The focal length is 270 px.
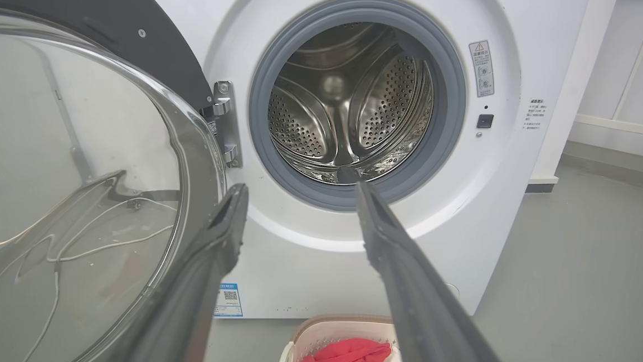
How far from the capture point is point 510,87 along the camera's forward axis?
1.357 ft

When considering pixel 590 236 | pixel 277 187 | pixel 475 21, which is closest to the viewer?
pixel 475 21

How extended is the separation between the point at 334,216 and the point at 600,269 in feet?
2.796

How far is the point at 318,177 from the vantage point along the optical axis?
0.536 metres

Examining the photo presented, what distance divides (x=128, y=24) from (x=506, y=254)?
3.398 feet

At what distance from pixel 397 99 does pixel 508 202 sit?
419mm

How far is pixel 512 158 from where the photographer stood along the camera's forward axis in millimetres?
452

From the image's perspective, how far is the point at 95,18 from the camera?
0.695 feet

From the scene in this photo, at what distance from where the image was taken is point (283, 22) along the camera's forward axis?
37.6 centimetres

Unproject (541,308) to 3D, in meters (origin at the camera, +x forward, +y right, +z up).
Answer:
(0.694, 0.548, -0.317)

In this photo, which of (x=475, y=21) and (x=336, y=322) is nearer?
(x=475, y=21)

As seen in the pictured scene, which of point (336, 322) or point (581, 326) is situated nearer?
point (336, 322)

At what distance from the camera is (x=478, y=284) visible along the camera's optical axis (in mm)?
592

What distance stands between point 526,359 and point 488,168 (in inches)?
17.20

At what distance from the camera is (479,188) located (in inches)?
18.91

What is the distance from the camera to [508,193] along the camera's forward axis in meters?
0.485

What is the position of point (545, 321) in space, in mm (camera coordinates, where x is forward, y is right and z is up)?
(660, 532, -333)

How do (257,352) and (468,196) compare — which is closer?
(468,196)

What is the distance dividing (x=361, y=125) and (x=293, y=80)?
0.240 metres

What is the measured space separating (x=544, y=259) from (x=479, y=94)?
2.304ft

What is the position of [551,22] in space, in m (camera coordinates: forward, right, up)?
(0.362, 0.311, 0.213)

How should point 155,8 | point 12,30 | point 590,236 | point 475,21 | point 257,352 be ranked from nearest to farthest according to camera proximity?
1. point 12,30
2. point 155,8
3. point 475,21
4. point 257,352
5. point 590,236

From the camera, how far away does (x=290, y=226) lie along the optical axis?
524 mm
